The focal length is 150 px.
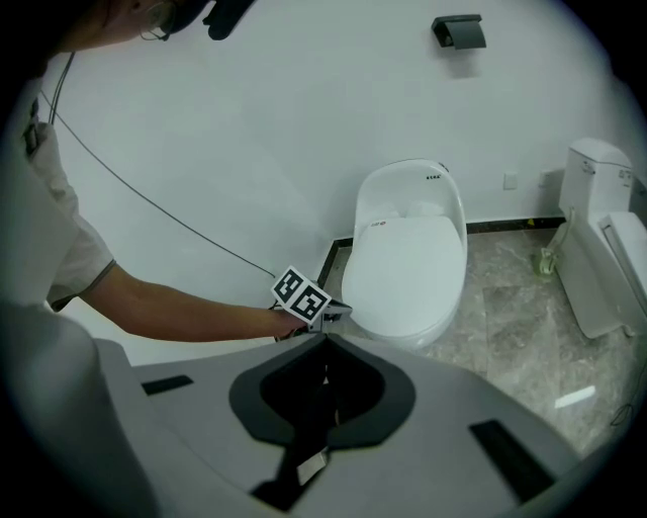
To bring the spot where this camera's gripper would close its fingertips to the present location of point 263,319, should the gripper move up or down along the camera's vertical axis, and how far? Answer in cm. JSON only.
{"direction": "down", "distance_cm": 5.1}

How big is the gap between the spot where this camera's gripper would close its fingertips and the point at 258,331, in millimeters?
179

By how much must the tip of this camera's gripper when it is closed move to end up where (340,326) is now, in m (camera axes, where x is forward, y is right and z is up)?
(0.771, 0.093, -0.355)

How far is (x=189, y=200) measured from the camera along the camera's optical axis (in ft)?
1.626

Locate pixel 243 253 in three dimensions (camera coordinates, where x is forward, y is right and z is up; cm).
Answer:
(69.4, -40.5, 2.6)

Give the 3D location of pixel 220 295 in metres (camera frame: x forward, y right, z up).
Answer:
(0.594, -0.469, -0.165)

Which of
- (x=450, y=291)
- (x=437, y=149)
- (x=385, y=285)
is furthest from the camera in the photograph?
(x=437, y=149)

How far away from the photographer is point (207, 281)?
555 mm

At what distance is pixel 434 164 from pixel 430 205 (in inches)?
5.72

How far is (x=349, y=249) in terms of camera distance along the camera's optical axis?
1284mm

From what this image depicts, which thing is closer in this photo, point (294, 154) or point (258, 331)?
point (258, 331)

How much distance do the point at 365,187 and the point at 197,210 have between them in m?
0.715

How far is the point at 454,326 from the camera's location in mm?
567

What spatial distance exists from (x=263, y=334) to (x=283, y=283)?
0.319 ft

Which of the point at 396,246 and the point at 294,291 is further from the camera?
the point at 396,246

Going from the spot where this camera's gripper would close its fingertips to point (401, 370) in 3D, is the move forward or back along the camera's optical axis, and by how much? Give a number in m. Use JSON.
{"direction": "back", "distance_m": 0.049}

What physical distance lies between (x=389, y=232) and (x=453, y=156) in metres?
0.540

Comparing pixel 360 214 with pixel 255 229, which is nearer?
pixel 360 214

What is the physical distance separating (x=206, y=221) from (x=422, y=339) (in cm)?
89.5

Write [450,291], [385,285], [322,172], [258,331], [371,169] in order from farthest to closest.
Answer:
[322,172] → [371,169] → [385,285] → [450,291] → [258,331]

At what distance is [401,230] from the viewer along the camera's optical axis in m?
0.506

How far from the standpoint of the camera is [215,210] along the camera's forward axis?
591 mm

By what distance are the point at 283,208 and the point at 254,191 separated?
0.692 ft

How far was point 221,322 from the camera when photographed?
0.186 meters

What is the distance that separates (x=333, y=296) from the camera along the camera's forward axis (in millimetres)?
1055

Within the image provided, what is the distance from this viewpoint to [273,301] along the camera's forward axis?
32.09 inches

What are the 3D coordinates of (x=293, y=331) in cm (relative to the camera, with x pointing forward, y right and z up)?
(28.0, -6.3, -14.2)
